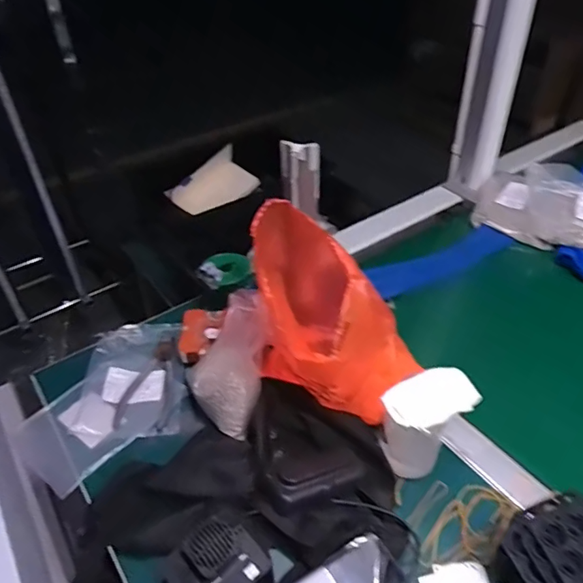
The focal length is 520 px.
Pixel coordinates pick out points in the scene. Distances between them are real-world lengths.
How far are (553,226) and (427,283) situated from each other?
23.4 centimetres

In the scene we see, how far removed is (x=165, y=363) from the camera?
68.1 centimetres

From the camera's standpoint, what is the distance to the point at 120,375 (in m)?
0.665

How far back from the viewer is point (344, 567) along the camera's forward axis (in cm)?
45.3

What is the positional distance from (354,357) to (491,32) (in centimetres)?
62.1

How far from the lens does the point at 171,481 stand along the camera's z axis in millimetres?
532

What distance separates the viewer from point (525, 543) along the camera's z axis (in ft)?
1.466

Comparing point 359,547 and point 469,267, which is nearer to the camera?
point 359,547

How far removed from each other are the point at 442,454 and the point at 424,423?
0.122 meters

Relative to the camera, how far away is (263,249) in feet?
1.880

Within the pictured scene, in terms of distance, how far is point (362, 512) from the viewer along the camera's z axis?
513mm

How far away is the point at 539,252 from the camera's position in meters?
0.837

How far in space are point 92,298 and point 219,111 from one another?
699mm

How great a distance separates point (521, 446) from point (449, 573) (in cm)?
23.6

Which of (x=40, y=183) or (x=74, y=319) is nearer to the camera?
(x=40, y=183)

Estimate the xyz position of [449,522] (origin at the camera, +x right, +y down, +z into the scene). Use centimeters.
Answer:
(15.8, 23.1, 51.9)

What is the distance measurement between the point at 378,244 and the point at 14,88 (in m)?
0.770

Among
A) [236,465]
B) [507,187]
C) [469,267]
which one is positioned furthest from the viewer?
[507,187]

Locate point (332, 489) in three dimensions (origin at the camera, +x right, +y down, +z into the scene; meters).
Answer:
(0.041, 0.197, 0.518)

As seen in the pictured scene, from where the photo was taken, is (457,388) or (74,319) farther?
(74,319)

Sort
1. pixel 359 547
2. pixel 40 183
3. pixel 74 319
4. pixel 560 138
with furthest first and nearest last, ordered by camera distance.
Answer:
pixel 74 319, pixel 40 183, pixel 560 138, pixel 359 547

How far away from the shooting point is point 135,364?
2.234 feet

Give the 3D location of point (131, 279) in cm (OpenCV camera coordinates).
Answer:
(-48.1, -3.8, 157.6)
